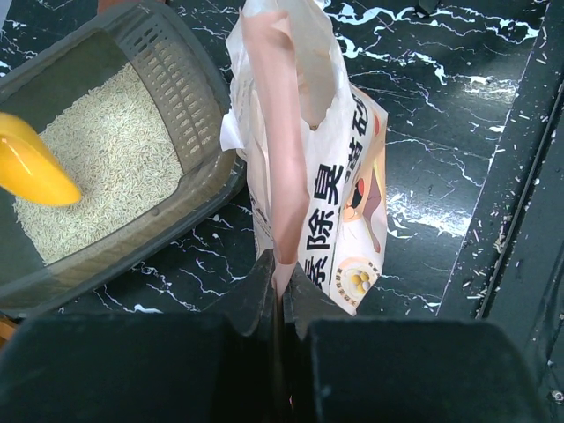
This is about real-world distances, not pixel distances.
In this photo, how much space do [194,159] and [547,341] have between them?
383 mm

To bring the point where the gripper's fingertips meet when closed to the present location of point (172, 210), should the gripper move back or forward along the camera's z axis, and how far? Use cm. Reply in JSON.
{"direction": "forward", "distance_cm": 17.6}

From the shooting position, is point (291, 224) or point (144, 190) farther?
point (144, 190)

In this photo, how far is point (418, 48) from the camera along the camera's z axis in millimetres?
377

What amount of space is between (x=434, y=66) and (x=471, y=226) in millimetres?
177

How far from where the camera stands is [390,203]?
37.2 cm

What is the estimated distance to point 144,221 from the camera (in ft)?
1.072

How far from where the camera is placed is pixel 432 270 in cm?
35.7

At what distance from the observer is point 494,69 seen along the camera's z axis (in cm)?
35.9

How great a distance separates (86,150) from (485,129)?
1.539 ft

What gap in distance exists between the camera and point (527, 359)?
1.076 feet

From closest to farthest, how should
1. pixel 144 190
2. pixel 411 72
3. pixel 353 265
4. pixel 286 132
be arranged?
pixel 286 132 → pixel 353 265 → pixel 411 72 → pixel 144 190

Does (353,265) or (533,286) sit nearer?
(353,265)

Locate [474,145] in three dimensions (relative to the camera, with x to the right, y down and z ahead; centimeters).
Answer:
(20.0, -7.2, 35.7)

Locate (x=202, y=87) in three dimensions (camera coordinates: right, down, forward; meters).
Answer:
(-0.080, -0.126, 0.340)

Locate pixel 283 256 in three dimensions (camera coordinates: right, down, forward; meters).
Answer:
(0.000, 0.013, 0.108)

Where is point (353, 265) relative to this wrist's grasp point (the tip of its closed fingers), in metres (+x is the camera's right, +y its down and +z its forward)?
(0.052, 0.017, 0.096)

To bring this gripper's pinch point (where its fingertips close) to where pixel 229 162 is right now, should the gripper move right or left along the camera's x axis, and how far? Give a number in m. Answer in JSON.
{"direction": "left", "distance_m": 0.049}

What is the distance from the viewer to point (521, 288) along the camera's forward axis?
336 mm

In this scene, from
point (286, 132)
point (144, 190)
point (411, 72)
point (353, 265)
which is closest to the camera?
point (286, 132)

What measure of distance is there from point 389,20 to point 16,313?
52.4 cm

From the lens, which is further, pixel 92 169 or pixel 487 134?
pixel 92 169

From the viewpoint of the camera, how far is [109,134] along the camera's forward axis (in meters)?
0.425

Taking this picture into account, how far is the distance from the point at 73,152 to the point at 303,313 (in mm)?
468

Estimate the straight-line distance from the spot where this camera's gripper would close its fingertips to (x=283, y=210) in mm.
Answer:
56

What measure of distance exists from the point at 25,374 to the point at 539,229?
1.357ft

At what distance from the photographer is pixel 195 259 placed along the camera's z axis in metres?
0.416
